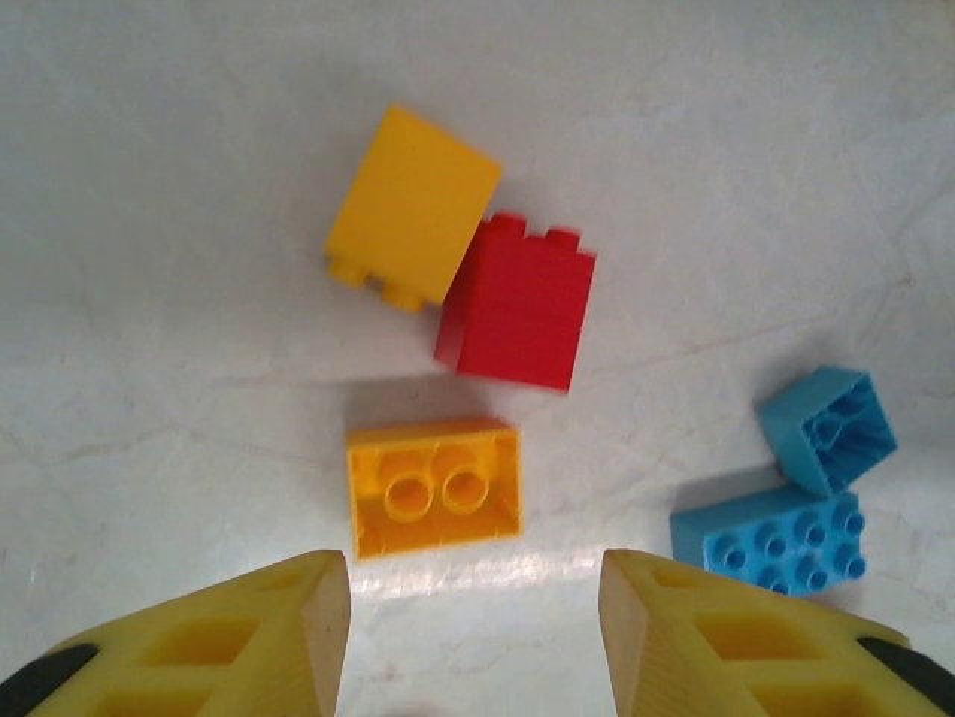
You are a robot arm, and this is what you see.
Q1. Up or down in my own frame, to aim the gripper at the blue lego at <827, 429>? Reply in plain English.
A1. In the gripper's own frame, the vertical direction toward the blue lego at <827, 429> is down.

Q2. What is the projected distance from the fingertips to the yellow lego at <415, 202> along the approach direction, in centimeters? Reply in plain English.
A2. The yellow lego at <415, 202> lies ahead of the gripper tips, along the gripper axis, by 7.6 centimeters.

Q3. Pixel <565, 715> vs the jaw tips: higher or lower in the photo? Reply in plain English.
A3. Pixel <565, 715> is lower in the photo.

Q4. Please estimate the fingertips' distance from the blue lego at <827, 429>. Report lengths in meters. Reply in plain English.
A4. Straight-line range from the fingertips to the blue lego at <827, 429>: 0.168 meters.

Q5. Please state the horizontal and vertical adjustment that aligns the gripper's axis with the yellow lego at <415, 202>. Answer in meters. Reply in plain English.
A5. The in-plane displacement from the gripper axis to the yellow lego at <415, 202> amounts to 0.013 meters to the left and 0.045 meters up.

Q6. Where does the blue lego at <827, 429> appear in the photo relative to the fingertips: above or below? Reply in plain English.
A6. The blue lego at <827, 429> appears above the fingertips in the photo.

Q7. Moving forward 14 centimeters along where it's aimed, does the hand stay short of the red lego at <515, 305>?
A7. no

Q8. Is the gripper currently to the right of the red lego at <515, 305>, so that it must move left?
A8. no

